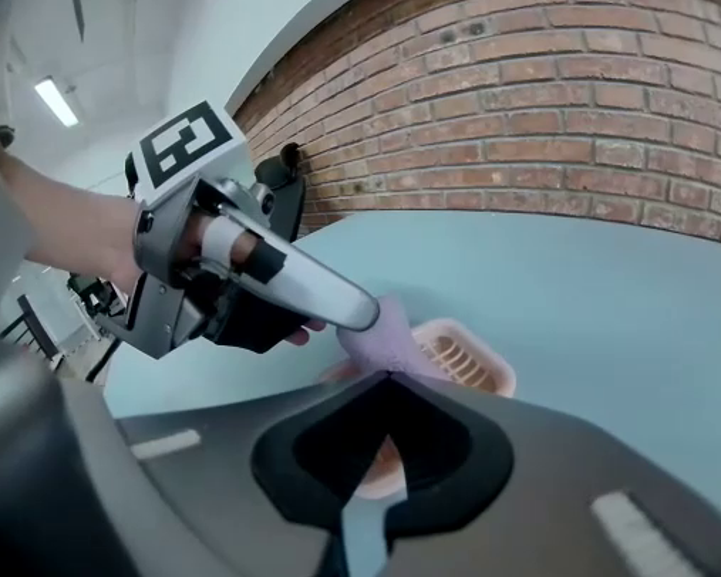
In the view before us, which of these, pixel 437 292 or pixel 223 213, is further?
pixel 437 292

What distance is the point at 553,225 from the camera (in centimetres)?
31.3

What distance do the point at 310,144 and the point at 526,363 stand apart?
933 millimetres

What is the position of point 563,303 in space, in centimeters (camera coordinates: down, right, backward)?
(2.2, 22.3, -17.6)

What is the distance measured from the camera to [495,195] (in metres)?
0.415

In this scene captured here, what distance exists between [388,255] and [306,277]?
0.293 metres

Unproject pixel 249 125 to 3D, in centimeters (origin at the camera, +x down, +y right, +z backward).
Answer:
(-90.2, -66.8, -97.9)

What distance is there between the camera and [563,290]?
0.189 m

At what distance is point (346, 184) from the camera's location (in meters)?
0.727

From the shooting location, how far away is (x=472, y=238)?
14.16 inches

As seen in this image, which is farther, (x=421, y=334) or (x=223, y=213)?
(x=421, y=334)

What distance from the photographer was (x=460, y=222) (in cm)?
43.4

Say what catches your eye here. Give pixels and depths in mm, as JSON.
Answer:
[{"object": "dish", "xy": [470, 353], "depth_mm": 141}]

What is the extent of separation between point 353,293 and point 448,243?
30.7 centimetres

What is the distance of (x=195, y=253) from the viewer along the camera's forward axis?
0.108 meters

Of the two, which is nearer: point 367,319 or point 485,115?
point 367,319

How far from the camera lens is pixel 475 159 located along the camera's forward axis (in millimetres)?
401

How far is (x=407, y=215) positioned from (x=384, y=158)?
7.57 inches
